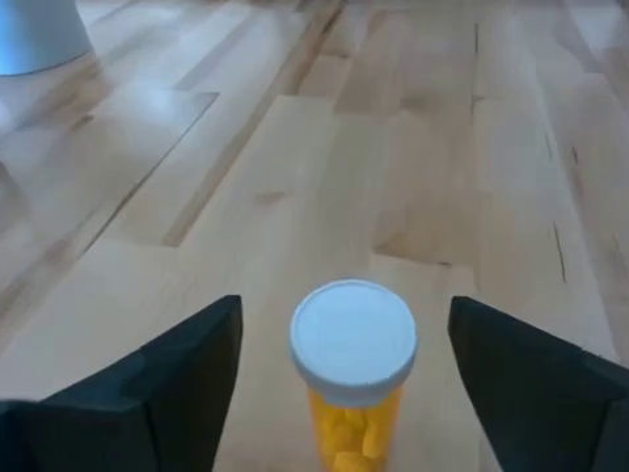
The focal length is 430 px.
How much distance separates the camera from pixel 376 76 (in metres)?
0.314

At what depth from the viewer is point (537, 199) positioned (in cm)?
20.5

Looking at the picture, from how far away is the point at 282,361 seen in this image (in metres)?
0.150

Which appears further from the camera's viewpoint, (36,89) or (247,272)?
(36,89)

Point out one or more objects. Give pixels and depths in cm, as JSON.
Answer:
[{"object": "lone orange bottle", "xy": [353, 371], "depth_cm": 8.0}]

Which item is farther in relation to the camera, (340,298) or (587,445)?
(340,298)

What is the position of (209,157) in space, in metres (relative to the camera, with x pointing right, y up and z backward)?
(-0.062, 0.046, -0.248)

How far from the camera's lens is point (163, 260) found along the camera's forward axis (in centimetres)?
18.9

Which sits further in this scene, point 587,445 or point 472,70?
point 472,70

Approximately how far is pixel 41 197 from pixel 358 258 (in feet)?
0.584

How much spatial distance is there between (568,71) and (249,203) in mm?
251

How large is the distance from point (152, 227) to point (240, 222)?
43 millimetres

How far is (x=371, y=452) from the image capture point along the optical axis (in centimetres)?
10.6

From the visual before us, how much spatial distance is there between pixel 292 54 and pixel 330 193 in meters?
0.192

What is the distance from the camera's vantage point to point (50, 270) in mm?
188

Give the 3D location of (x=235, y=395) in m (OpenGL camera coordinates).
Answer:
(-0.027, -0.054, -0.142)

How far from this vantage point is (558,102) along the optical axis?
0.271 metres

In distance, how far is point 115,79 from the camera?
1.121 feet
